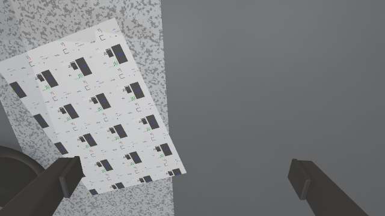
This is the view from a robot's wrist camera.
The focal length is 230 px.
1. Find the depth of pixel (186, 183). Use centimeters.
About 45.5 cm
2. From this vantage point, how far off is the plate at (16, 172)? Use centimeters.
About 45.0 cm
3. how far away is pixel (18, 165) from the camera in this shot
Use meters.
About 0.441 m
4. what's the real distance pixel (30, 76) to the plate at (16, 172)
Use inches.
About 8.7 in
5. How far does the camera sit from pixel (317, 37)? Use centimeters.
About 32.0 cm
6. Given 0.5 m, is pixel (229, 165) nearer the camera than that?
Yes
